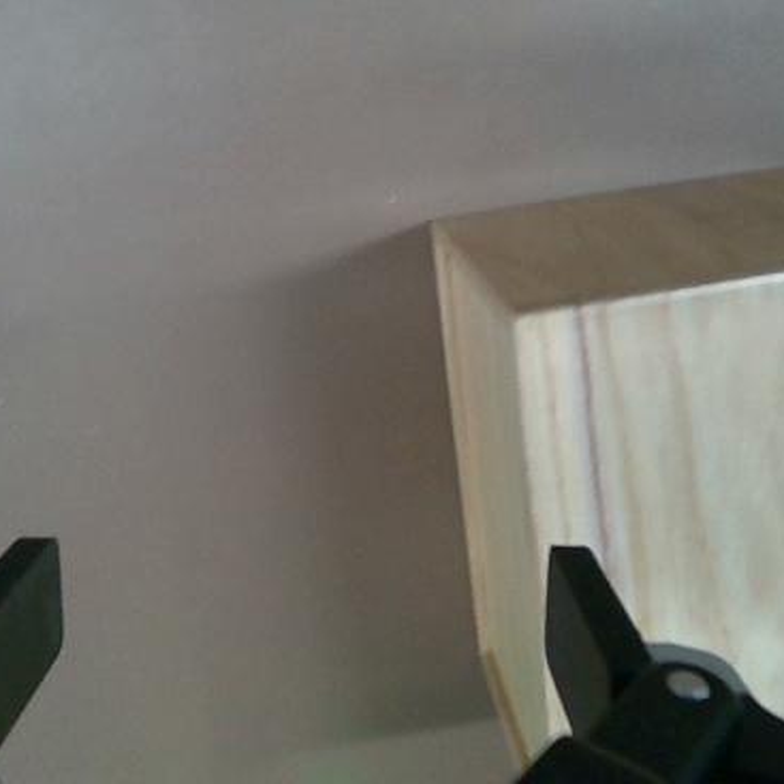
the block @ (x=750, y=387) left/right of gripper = Right
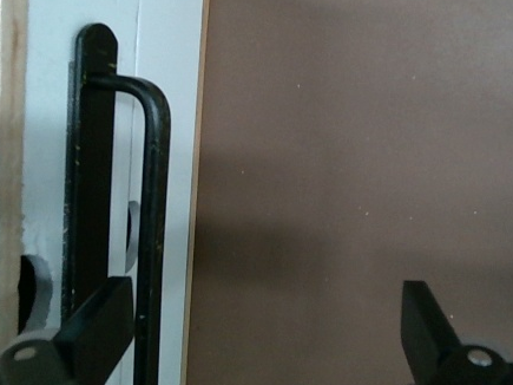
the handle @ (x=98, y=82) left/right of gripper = Left
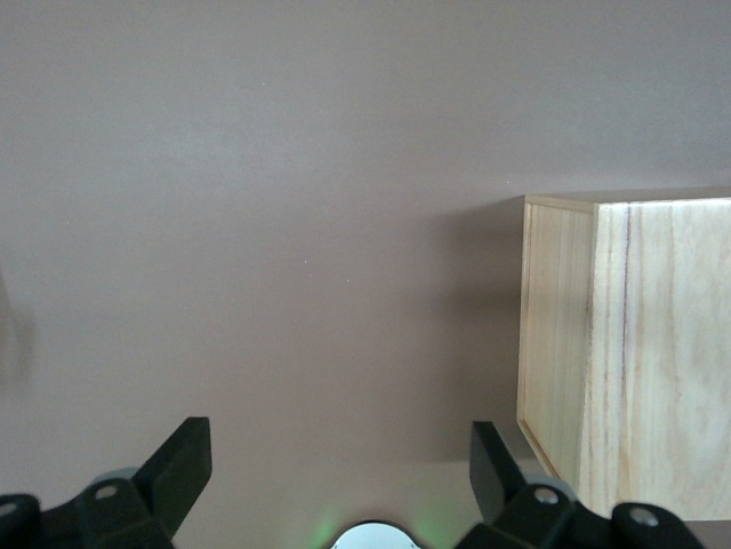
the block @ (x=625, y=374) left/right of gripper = Right
